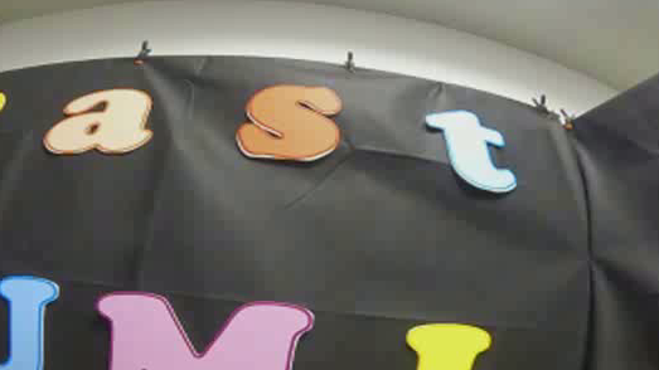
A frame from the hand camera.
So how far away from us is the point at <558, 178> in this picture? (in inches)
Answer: about 31.8 in
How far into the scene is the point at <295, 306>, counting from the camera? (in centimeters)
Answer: about 59.7 cm
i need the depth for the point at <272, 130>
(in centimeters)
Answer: about 74.1 cm
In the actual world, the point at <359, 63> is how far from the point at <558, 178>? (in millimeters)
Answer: about 568 mm
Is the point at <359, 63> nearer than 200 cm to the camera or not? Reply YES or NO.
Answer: YES
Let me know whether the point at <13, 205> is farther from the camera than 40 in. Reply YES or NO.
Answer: NO
